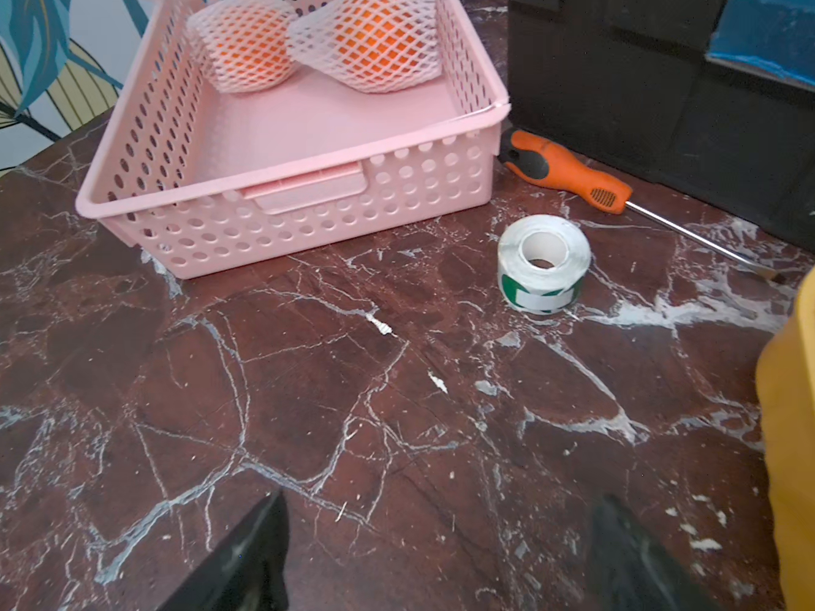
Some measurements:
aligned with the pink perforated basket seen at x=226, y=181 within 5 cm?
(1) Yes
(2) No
2

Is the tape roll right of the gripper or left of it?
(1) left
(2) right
2

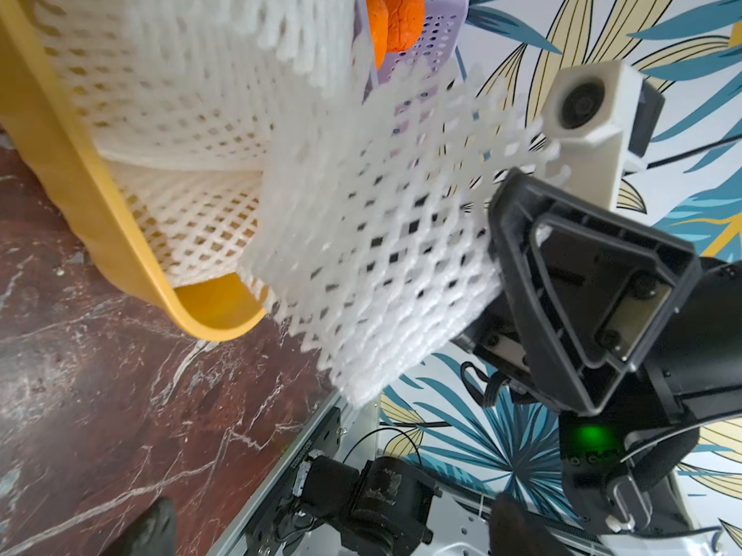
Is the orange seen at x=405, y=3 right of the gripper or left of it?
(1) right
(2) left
1

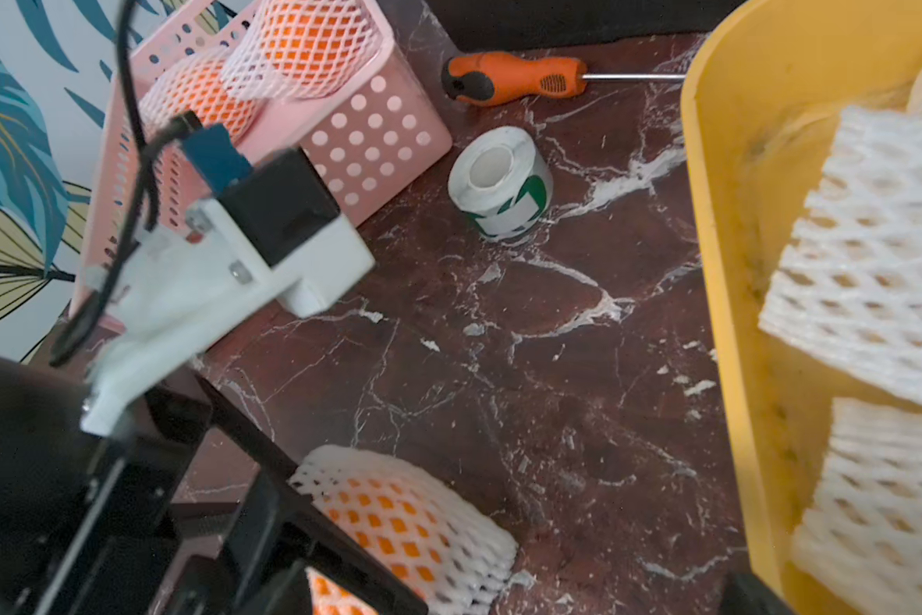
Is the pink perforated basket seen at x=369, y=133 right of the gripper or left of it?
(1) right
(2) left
2

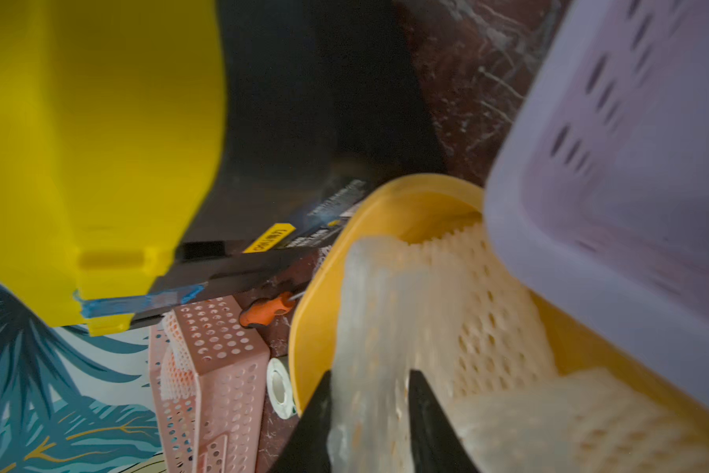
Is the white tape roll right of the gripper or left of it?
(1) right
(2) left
2

